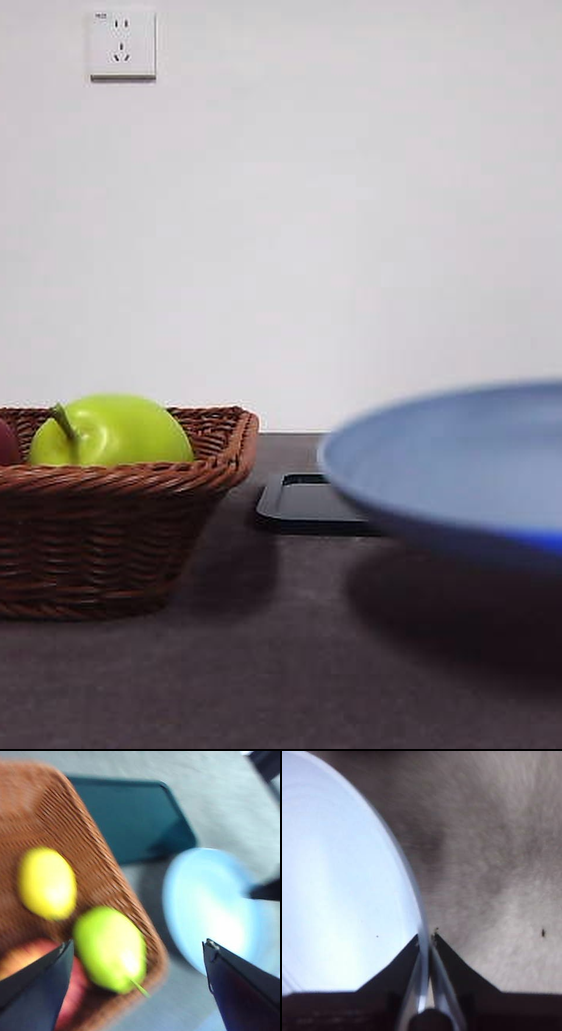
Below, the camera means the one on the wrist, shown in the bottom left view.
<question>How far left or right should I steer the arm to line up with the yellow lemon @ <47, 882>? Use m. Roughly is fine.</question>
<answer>left 0.09</answer>
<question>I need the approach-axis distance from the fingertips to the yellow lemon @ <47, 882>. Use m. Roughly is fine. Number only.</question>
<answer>0.15</answer>
